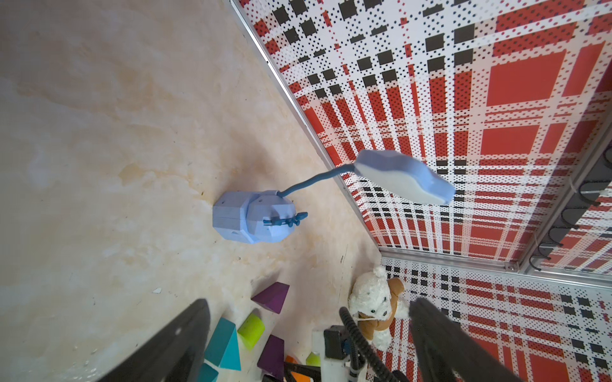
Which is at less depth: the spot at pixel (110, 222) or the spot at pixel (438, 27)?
the spot at pixel (110, 222)
